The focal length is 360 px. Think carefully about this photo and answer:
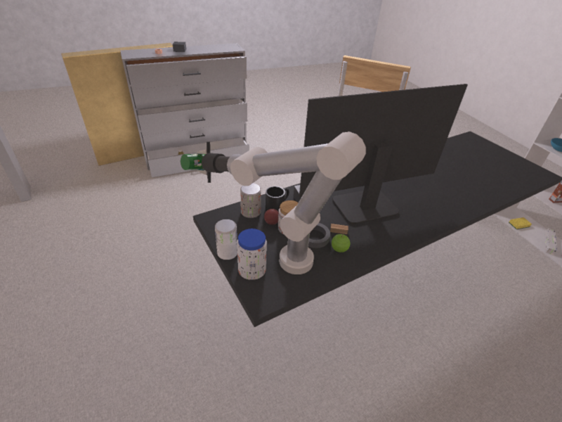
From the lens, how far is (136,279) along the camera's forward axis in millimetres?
1885

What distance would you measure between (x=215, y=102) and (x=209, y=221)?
1.63 metres

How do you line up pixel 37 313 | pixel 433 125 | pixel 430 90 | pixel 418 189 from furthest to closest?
pixel 37 313 > pixel 418 189 > pixel 433 125 > pixel 430 90

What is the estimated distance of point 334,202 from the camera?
4.531 ft

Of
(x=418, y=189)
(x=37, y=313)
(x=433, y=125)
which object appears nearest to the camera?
(x=433, y=125)

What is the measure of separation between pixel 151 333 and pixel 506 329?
1719 millimetres

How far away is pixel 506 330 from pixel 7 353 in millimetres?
2307

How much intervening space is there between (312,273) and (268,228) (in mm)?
248

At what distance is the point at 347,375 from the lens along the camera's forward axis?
5.046 feet

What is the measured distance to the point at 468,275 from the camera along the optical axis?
79.19 inches

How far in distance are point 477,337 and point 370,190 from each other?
1.01 meters

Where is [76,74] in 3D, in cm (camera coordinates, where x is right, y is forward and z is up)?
(-130.5, 227.1, 87.4)

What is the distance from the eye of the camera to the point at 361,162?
1228 millimetres

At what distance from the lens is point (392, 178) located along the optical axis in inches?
52.33

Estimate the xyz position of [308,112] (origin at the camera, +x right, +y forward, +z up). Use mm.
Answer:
(81, 1036, 286)

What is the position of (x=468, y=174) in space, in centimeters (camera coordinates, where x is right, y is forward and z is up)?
(84.0, 159.3, 16.2)

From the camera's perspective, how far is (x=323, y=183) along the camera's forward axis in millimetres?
868

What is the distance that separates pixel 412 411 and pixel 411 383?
11.4 centimetres

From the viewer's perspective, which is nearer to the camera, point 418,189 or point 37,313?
point 418,189

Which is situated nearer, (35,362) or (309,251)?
(309,251)

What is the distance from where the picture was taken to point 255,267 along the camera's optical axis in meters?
1.04

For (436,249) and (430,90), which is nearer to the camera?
(430,90)

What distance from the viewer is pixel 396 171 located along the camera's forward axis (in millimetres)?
1313
